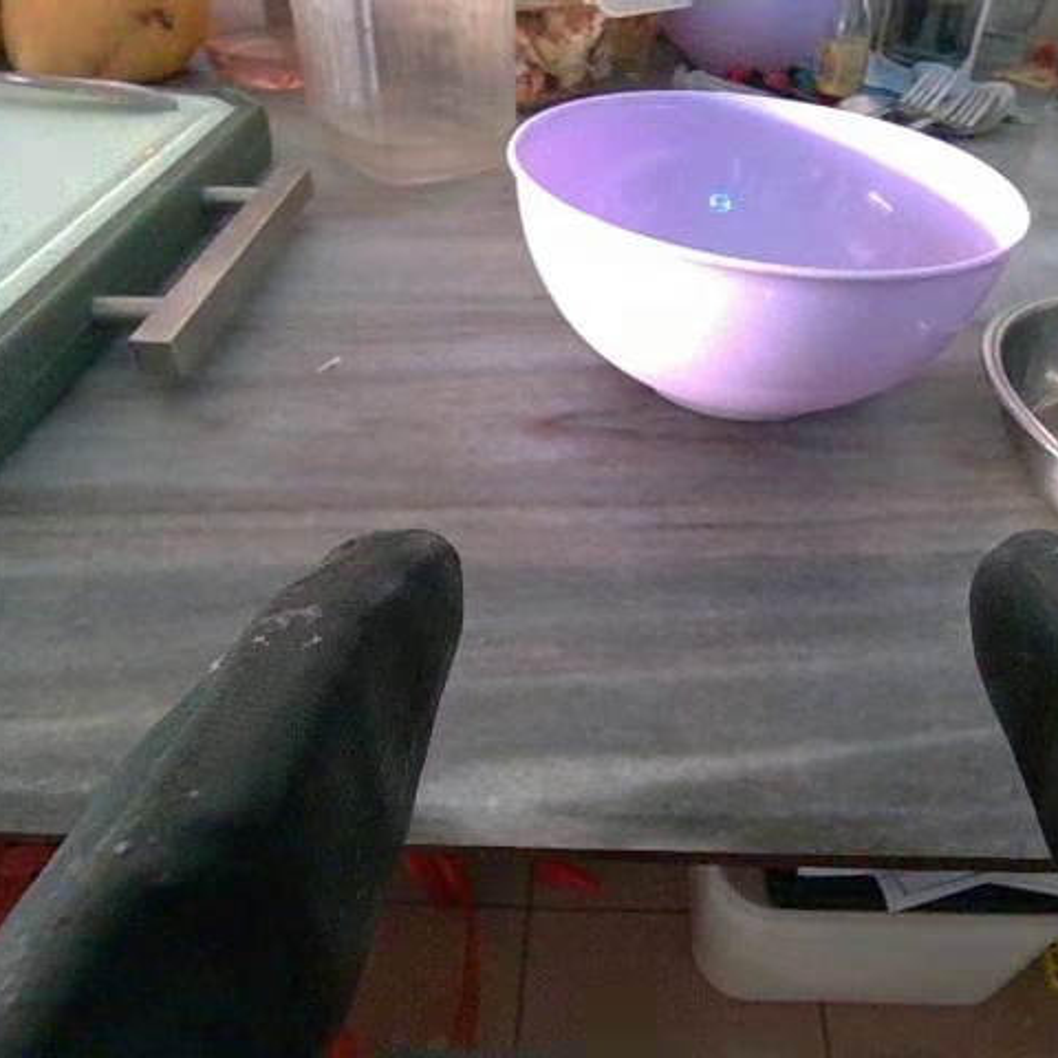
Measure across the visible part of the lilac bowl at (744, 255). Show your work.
Actual size: about 11.3 cm
Edges: (532, 255), (1006, 255)
Size in pixels = 1006 - 532 = 474 px
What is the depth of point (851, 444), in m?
0.249
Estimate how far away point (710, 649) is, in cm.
18.7
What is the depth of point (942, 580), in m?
0.210
